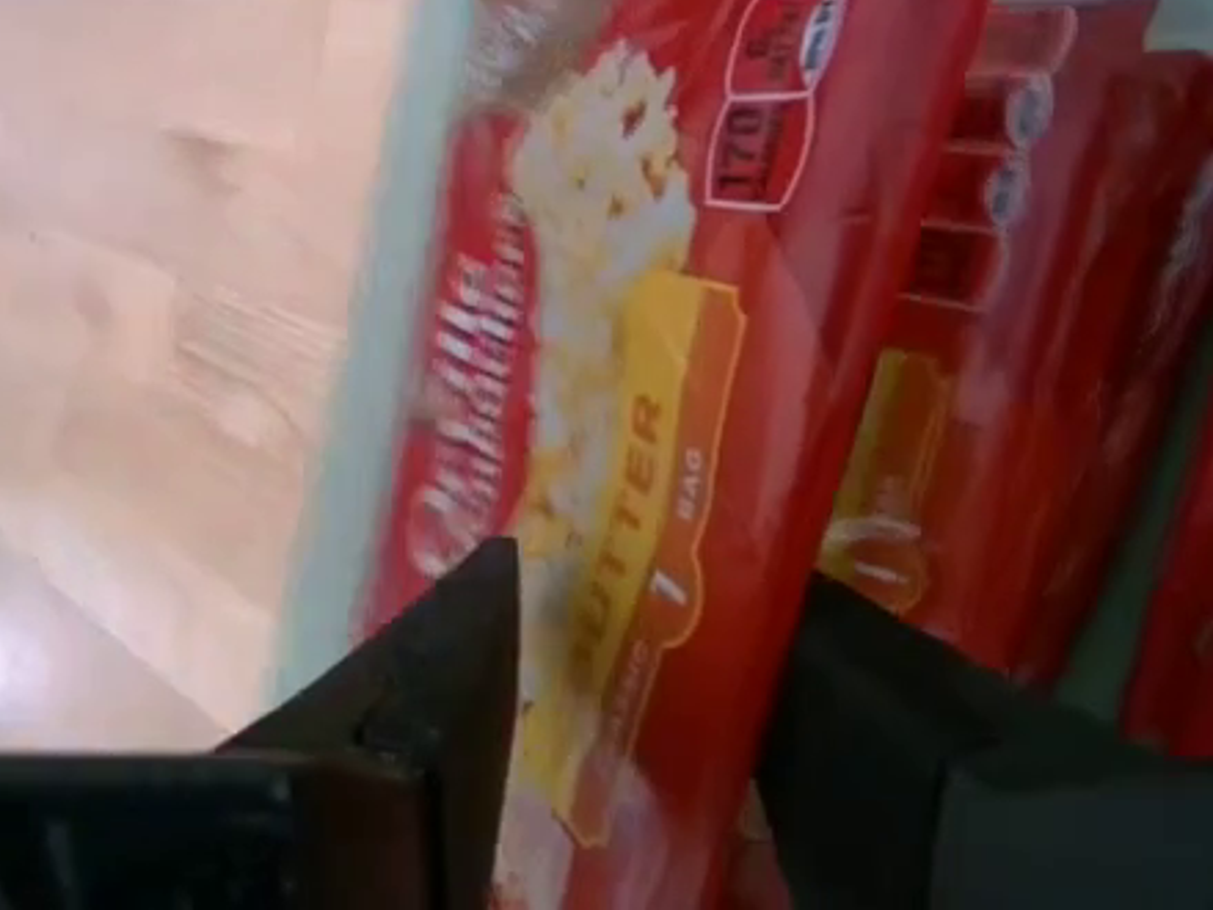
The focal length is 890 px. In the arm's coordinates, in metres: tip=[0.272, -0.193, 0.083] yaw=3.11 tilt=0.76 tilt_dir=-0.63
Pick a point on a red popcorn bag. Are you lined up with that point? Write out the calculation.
Red popcorn bag: at (663, 362)
Where the gripper would land if lowered vertically: (611, 572)
Error right in the picture: about 0.014 m
Error up in the picture: about 0.024 m
Picture right, in the arm's axes = (cos(yaw), sin(yaw)) = (cos(3.11), sin(3.11)) = (-1.000, 0.032)
Picture up, in the arm's axes = (-sin(yaw), cos(yaw)) = (-0.032, -1.000)
Move = error right * picture right + error up * picture up = 0.014 * (-1.000, 0.032) + 0.024 * (-0.032, -1.000) = (-0.015, -0.024) m
Goal = tip + move = (0.272, -0.193) + (-0.015, -0.024) = (0.257, -0.217) m
Distance to move = sqrt((-0.015)^2 + (-0.024)^2) = 0.028 m
Lined up (within 0.02 m)? 0.028 >= 0.02, so no
